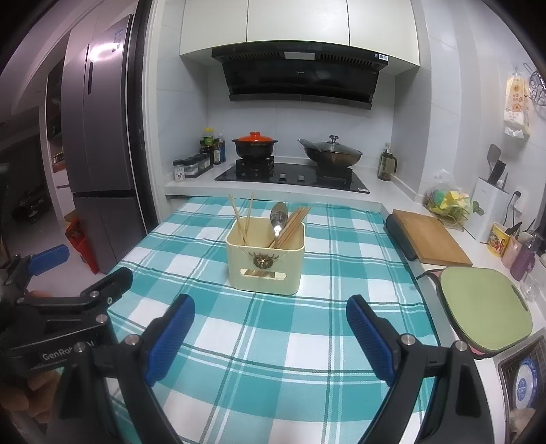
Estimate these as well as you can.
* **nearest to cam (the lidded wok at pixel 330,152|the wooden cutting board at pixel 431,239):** The wooden cutting board.
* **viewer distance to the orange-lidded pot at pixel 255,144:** 39.3 inches.
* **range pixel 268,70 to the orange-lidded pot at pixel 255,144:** 18.4 inches.
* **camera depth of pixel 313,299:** 17.4 inches.
